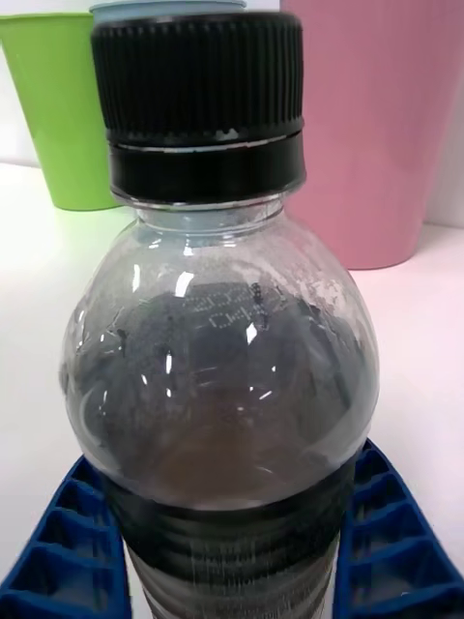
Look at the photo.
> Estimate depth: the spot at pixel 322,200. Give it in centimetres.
Around 34 cm.
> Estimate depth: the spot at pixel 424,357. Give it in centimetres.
Around 26 cm.
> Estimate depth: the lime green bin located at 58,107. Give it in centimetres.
Around 45 cm.
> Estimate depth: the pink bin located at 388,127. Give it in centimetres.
Around 29 cm.
